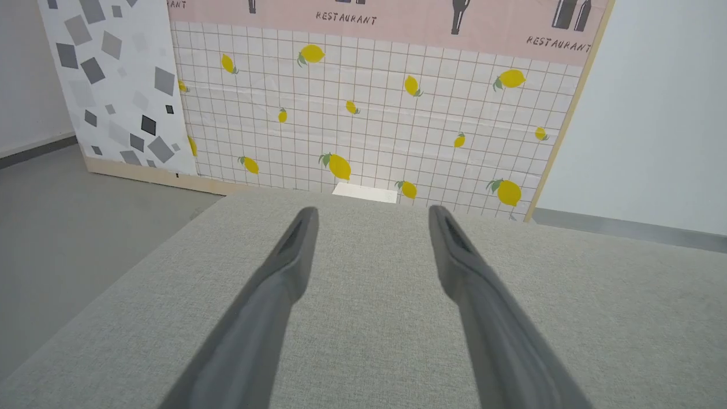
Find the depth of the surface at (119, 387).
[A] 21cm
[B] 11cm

[A]

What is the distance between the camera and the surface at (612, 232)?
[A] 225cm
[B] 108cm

[B]

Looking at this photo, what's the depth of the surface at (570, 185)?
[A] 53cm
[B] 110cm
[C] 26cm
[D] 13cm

[B]

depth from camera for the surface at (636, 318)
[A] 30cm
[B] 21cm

[A]

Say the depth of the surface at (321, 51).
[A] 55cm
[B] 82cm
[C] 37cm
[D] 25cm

[B]

